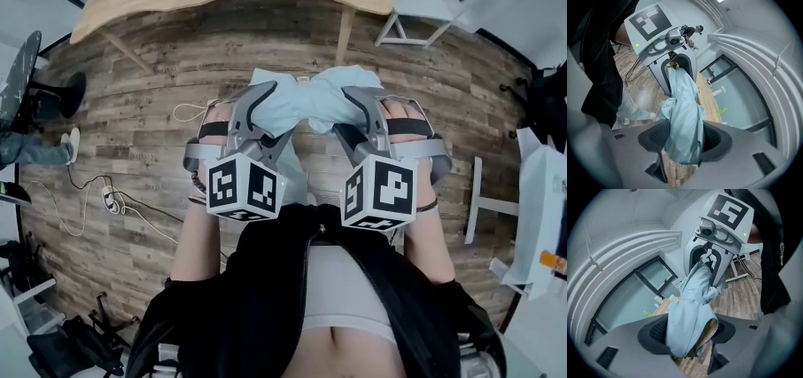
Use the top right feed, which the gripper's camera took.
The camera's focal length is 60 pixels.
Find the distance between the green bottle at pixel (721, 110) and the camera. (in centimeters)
80.2 cm
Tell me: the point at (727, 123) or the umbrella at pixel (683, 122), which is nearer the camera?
the umbrella at pixel (683, 122)
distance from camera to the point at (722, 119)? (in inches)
47.1 in
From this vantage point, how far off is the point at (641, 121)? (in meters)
0.655 m
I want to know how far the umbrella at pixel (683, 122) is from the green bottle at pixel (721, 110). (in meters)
0.956 m
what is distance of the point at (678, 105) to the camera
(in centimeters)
11.3 cm
